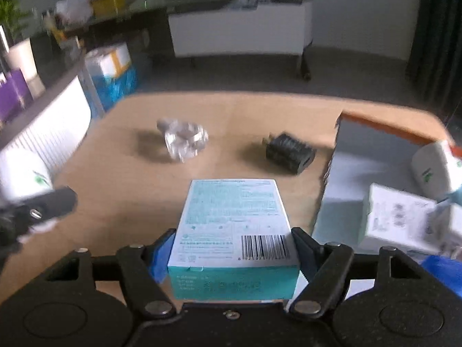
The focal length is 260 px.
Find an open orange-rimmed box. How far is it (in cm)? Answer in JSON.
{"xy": [386, 126], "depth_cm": 23.5}
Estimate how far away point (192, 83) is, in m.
1.218
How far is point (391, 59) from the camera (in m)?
1.231
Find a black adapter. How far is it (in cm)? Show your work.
Location: (290, 152)
Edge pixels: (278, 165), (295, 137)
Size in pixels = sqrt((295 - 278)**2 + (165 - 137)**2) = 33 px
True size ~ 3.5 cm
Distance from the camera = focal length * true size / size in pixels = 260 * 3.5 / 33 = 27.6 cm
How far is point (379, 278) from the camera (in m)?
0.064
